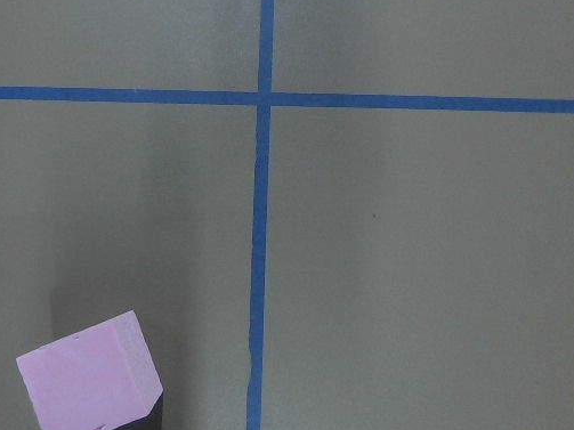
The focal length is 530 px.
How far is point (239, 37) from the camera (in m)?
0.392
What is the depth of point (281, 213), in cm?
38.0
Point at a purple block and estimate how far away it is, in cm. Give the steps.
Location: (93, 381)
Edges: (33, 406), (151, 359)
Size in pixels = sqrt((151 - 33)^2 + (406 - 359)^2) = 127 px
Actual size: about 7.8 cm
Distance = focal length * actual size / size in pixels = 530 * 7.8 / 127 = 32.6 cm
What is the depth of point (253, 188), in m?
0.382
